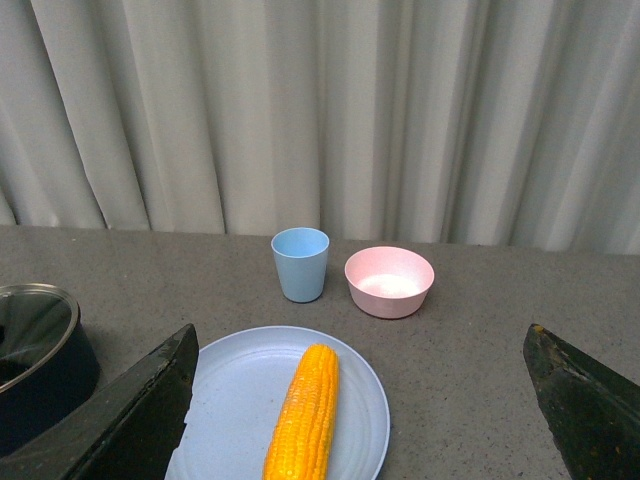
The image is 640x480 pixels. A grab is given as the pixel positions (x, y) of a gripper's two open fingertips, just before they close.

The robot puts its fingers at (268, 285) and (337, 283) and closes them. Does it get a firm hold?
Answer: No

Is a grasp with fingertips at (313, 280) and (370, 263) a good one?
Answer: No

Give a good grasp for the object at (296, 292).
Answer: [[268, 273], [334, 268]]

